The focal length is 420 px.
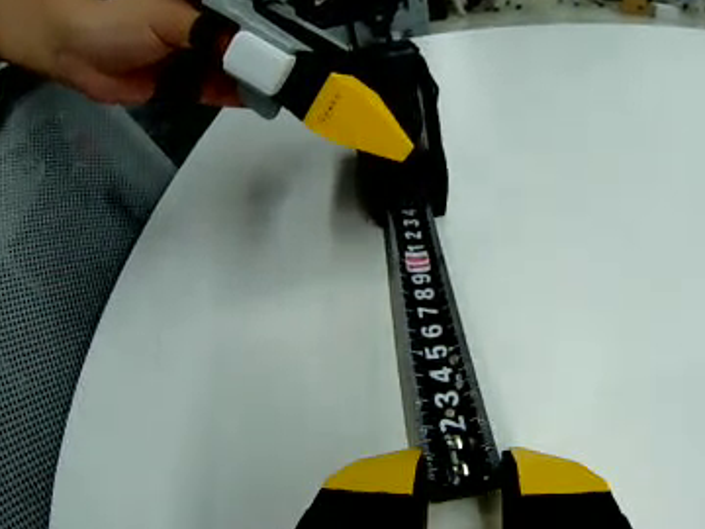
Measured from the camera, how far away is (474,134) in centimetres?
28.9

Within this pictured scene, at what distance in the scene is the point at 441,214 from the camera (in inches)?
8.82

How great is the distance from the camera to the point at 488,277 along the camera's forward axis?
0.599 feet

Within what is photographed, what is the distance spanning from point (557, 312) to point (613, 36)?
499 mm

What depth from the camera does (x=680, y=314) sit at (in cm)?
13.1

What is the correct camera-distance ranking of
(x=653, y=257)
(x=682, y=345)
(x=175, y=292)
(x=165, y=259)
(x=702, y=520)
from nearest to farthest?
(x=702, y=520) → (x=682, y=345) → (x=653, y=257) → (x=175, y=292) → (x=165, y=259)

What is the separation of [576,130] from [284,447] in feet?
0.908

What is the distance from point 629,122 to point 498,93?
0.126m

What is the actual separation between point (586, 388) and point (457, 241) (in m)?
0.102

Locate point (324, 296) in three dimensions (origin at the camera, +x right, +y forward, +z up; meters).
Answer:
(-0.014, 0.201, -0.016)

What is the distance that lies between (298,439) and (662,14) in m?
4.599

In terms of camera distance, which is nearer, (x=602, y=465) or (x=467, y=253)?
(x=602, y=465)

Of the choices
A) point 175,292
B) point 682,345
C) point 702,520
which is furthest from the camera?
point 175,292

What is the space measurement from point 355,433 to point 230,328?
0.287 feet

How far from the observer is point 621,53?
367 mm

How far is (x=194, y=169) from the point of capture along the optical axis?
375mm

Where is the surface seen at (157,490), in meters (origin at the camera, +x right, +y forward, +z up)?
(-0.091, 0.147, -0.095)

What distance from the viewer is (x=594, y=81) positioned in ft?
1.047

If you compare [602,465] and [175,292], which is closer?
[602,465]

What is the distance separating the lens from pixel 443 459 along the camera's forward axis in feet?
0.354

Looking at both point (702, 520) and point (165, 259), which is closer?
point (702, 520)

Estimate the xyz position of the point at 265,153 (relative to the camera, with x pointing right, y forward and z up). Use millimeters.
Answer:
(-80, 354, 94)

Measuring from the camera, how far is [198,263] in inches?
10.06
